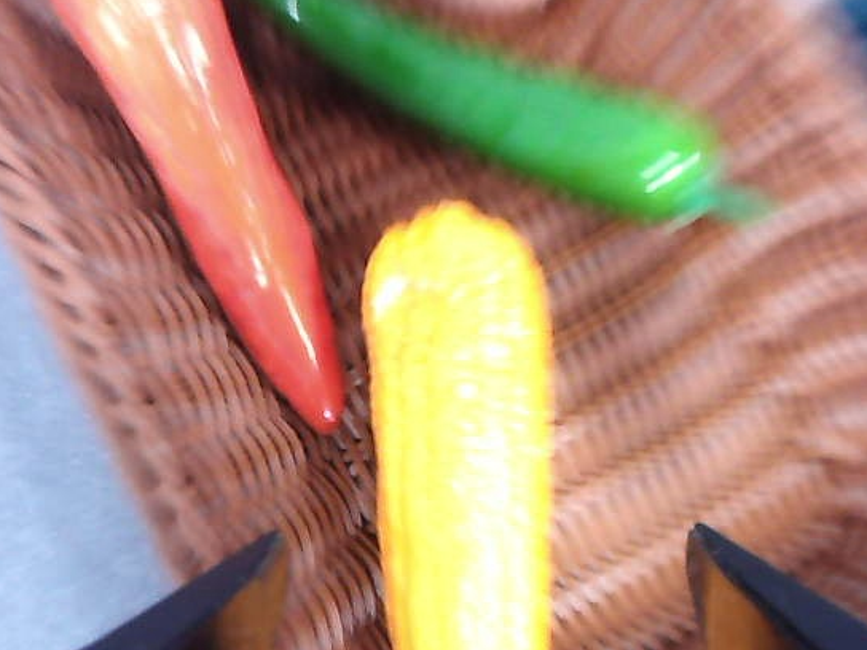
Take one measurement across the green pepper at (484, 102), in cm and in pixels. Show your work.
Real span ≈ 14.5 cm
Endpoints: (297, 36), (767, 203)
Apparent span = √((767 - 297)² + (203 - 36)²) = 499 px
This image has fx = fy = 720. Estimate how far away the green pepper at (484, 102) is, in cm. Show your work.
Distance from the camera = focal length · real span / apparent span = 720 · 14.5 / 499 = 20.9 cm
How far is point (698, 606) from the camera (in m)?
0.12
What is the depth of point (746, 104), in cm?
19.7
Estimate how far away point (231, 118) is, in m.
0.19
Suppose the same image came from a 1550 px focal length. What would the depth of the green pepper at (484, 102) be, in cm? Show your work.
Distance from the camera = focal length · real span / apparent span = 1550 · 14.5 / 499 = 45.0 cm
